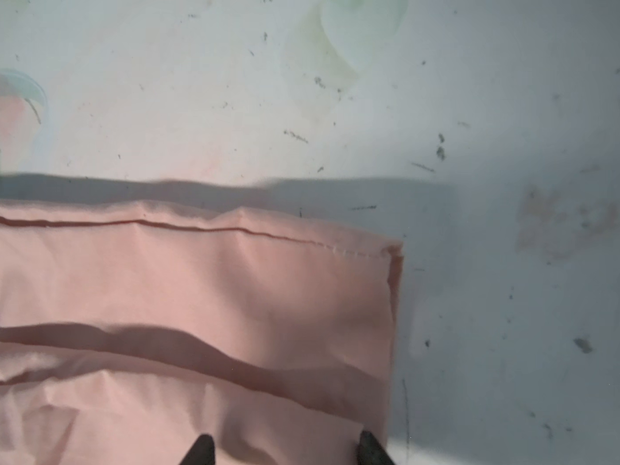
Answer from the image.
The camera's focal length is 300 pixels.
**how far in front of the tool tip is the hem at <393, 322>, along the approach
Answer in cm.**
~3.0 cm

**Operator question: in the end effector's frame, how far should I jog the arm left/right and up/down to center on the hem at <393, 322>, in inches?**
right by 1.7 in and up by 0.9 in

